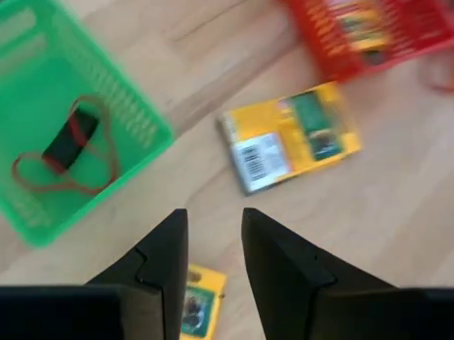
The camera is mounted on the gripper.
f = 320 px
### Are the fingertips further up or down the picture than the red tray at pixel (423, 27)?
Down.

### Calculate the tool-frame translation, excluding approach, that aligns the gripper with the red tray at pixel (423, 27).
220 millimeters to the right, 76 millimeters up.

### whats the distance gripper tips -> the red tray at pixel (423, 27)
330 millimeters.

